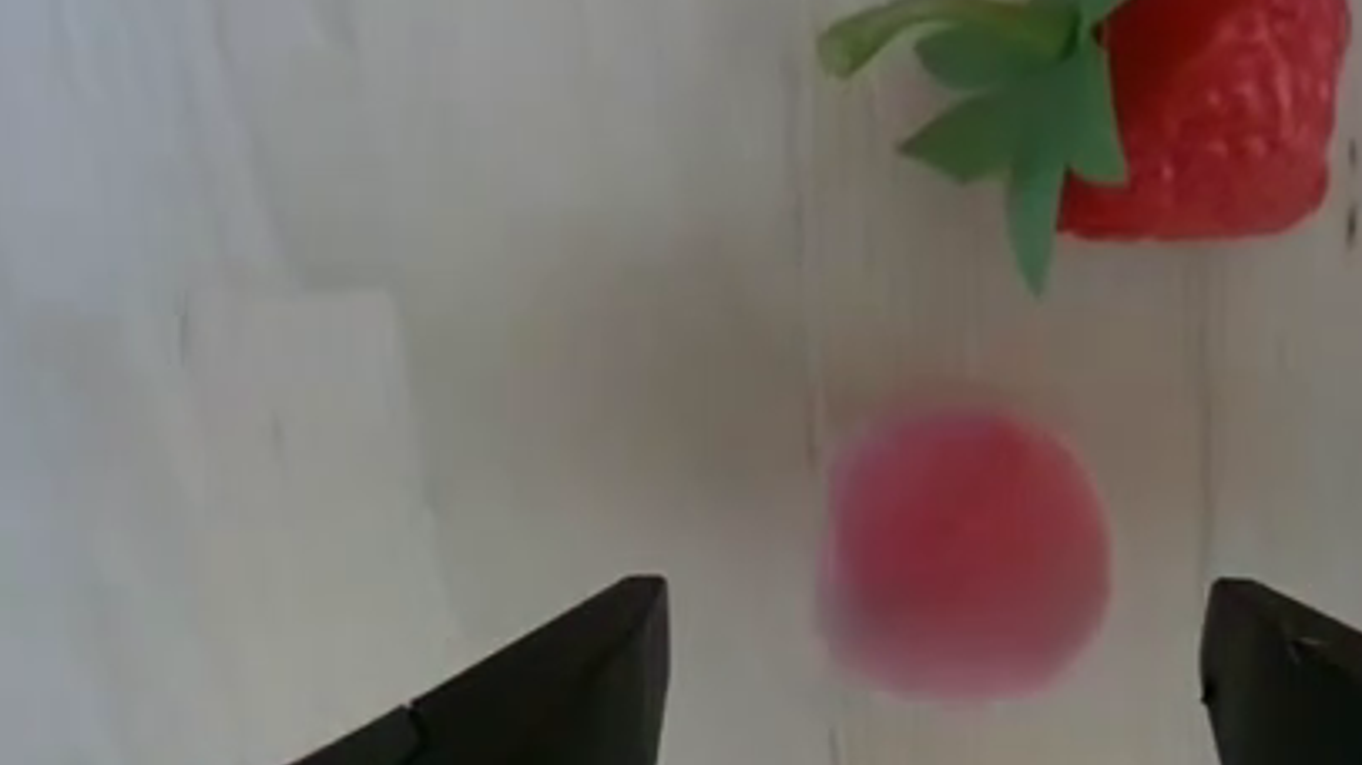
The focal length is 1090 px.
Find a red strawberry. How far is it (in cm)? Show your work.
Location: (1226, 38)
Edges: (1108, 49), (1332, 95)
Apparent size = √((1332 - 1108)² + (95 - 49)²) = 229 px
Physical size ≈ 1.9 cm
Depth = focal length · physical size / apparent size = 1090 · 1.9 / 229 = 9.0 cm
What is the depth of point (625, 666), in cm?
9.3
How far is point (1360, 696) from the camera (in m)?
0.077
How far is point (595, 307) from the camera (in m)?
0.123
